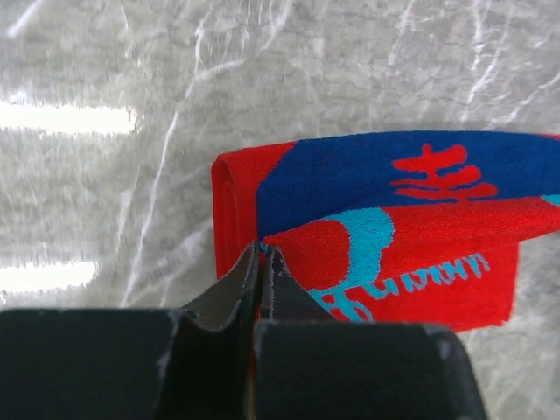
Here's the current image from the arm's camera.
Q1. Of the surface at (122, 255) and the surface at (451, 376), which is a longer way from the camera?
A: the surface at (451, 376)
B: the surface at (122, 255)
A1. B: the surface at (122, 255)

Q2. Please report the distance between the lens and the surface at (524, 348).
A: 32.5 cm
B: 63.7 cm
C: 8.5 cm
D: 16.6 cm
A2. A: 32.5 cm

Q3. The surface at (480, 374) nearer to the lens than the surface at (314, 16)?
A: No
B: Yes
A3. A: No

